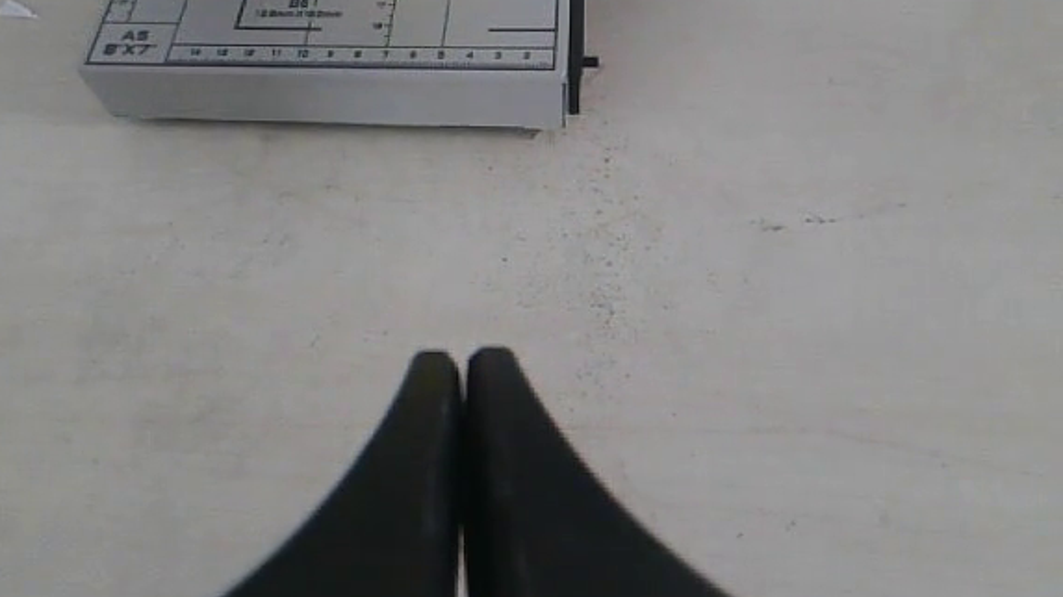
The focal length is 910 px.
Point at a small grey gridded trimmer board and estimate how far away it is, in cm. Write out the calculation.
Position in the image: (425, 41)
Edges: (93, 43), (579, 43)
Size in the image = 579 - 93 = 486 px
Actual size ≈ 17.9 cm
Distance = focal length × actual size / size in the image = 910 × 17.9 / 486 = 33.5 cm
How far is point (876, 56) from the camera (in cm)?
34.7
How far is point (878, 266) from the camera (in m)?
0.303
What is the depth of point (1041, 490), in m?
0.262
